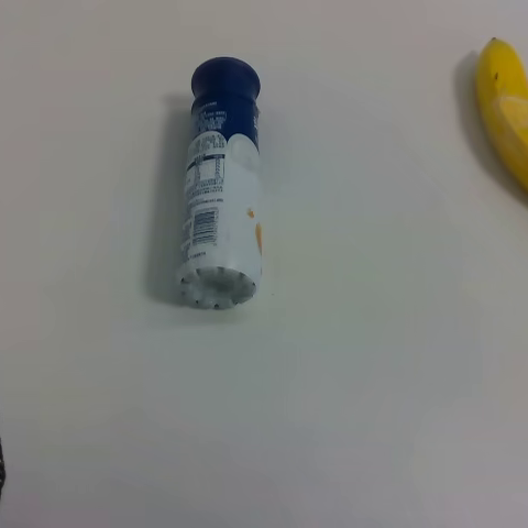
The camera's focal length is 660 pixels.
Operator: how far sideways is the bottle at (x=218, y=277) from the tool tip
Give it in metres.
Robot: left: 0.016 m
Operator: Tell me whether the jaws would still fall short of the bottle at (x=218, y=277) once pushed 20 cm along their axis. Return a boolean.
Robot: false
